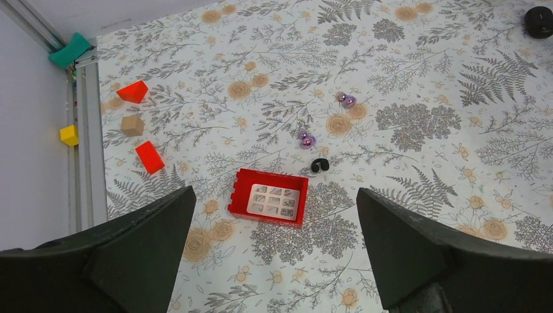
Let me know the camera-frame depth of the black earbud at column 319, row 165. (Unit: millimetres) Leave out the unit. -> 421
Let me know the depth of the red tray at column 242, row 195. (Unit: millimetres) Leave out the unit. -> 397
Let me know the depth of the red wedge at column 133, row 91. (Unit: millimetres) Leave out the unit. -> 477
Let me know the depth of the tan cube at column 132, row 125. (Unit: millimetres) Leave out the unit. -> 446
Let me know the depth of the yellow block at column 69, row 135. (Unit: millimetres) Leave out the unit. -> 502
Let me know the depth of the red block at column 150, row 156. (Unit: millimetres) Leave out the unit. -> 436
